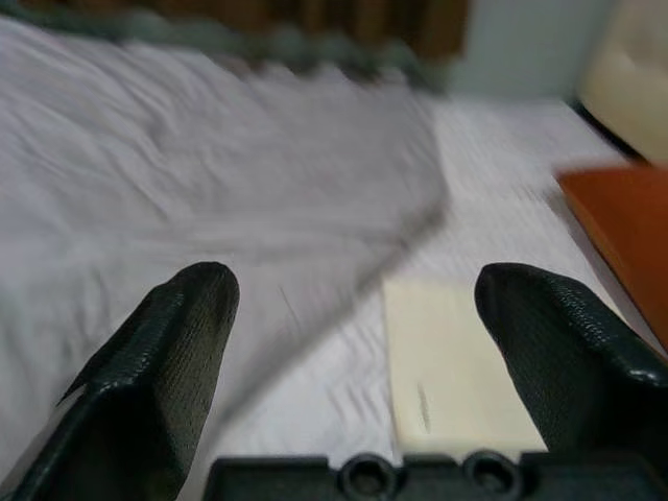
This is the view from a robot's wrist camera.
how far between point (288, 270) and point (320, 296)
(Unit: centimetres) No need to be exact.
5 cm.
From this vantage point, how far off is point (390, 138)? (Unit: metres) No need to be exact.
0.79 m.
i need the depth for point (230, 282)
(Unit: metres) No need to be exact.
0.10 m.
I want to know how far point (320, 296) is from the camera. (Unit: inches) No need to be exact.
17 in.
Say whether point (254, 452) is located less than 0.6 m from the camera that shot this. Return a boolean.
True
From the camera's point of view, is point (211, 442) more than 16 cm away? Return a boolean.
True
